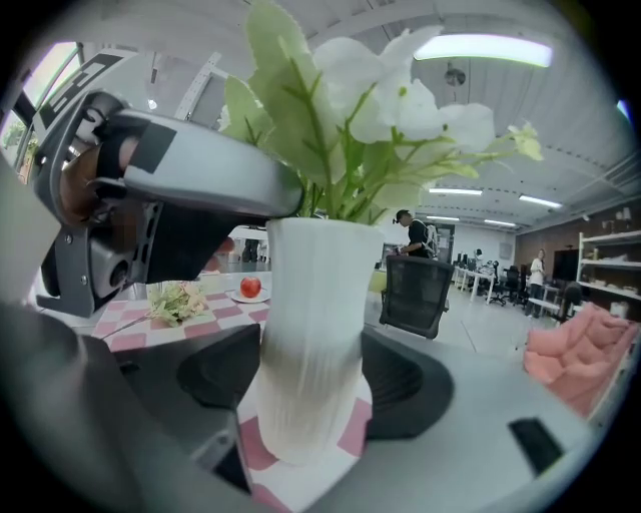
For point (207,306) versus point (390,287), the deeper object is point (390,287).
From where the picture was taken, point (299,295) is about 73 mm away.
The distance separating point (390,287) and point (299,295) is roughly 1242 mm.
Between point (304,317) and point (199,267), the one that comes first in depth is point (304,317).
